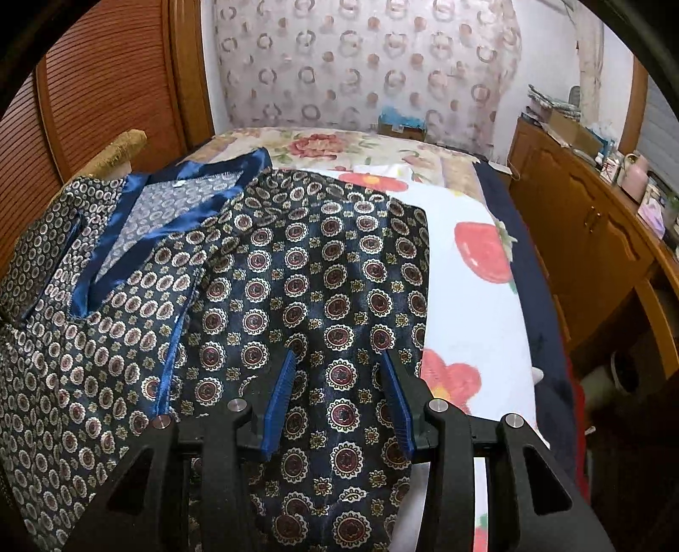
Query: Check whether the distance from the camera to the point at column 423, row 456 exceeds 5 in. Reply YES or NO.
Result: NO.
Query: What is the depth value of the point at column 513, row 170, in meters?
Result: Approximately 1.432 m.
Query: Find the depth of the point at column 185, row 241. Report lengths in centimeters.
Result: Somewhere near 17.0 cm.
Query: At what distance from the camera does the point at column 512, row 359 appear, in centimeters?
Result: The depth is 12.5 cm.
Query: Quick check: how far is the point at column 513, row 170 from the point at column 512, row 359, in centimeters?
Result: Around 192.8 cm.
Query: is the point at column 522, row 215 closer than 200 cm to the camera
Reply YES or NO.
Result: YES.
